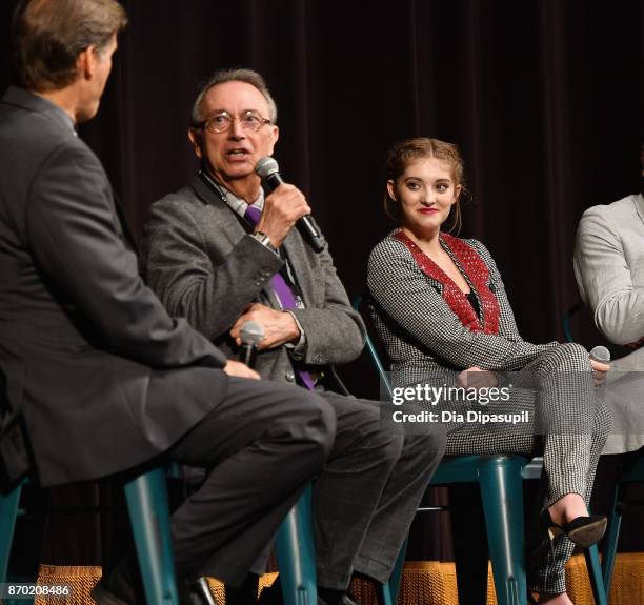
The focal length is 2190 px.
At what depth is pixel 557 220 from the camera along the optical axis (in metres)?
7.20

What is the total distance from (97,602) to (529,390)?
173 cm

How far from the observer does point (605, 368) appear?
521 cm

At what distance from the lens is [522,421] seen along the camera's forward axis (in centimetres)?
496

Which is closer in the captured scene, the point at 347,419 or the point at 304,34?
the point at 347,419

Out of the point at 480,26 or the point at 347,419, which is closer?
the point at 347,419

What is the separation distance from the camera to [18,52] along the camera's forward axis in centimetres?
364

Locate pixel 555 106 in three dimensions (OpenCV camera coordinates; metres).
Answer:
(0.77, -0.65, 7.23)

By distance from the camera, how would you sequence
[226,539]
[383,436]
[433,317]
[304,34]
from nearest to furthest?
[226,539] → [383,436] → [433,317] → [304,34]

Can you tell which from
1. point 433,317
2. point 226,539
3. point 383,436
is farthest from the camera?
point 433,317

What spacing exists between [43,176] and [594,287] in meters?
2.77

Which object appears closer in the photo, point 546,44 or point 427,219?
point 427,219

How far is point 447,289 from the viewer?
549cm

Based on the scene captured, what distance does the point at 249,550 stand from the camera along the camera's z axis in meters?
3.64

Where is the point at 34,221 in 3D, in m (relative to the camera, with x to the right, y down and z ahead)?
(-0.44, -0.12, 3.34)

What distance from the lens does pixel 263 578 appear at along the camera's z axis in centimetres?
644

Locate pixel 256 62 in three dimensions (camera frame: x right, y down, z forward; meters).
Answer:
(-0.19, -0.71, 6.46)

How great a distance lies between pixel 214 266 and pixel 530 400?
88 centimetres

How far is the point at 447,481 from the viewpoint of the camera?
5031 mm

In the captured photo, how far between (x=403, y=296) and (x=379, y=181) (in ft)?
4.91

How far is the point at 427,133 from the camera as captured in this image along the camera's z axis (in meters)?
6.99

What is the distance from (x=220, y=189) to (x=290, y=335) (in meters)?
0.54

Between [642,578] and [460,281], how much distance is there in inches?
67.5
